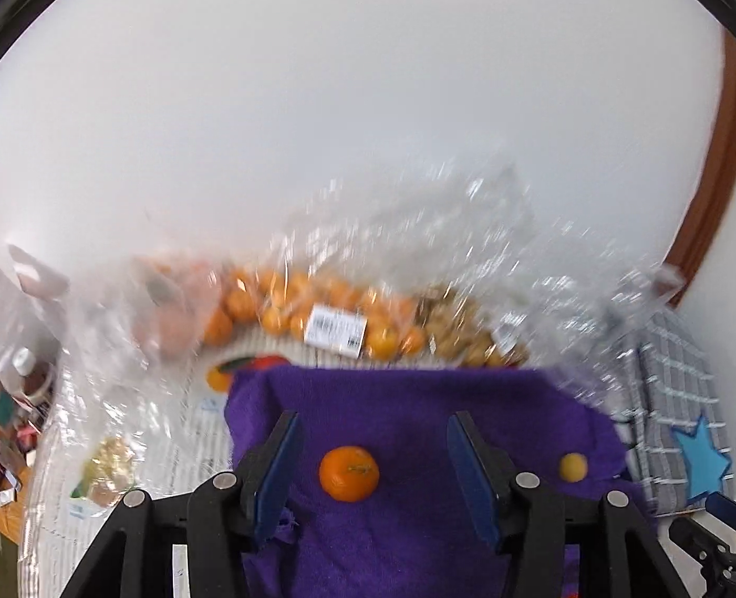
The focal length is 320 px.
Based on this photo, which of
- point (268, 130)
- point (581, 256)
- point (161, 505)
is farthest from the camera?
point (268, 130)

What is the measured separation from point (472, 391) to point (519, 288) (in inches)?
4.73

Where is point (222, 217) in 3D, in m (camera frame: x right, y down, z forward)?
(-0.172, -0.101, 0.350)

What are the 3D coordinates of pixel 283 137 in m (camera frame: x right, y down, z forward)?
(-0.089, -0.174, 0.307)

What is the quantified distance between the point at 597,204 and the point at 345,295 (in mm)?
395

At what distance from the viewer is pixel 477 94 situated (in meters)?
0.292

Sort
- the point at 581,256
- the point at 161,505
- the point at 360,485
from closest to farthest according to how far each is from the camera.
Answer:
the point at 161,505, the point at 360,485, the point at 581,256

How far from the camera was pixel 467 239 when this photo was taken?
1.093 feet

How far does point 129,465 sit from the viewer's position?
0.625 ft

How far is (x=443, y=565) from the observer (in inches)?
6.63

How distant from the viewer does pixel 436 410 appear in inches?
10.85

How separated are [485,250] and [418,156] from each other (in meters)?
0.127

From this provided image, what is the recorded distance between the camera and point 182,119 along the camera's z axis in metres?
0.270

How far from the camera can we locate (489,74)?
276 mm

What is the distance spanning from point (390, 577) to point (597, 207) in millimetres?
522

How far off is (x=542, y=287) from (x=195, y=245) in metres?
0.408

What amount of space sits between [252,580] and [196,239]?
36.4 centimetres

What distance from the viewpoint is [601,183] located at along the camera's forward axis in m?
0.360

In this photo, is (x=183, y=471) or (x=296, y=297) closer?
(x=183, y=471)

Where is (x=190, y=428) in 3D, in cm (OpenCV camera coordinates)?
(-15.6, 10.8, 23.4)

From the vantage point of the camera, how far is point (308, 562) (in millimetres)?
164

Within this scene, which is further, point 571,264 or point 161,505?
point 571,264
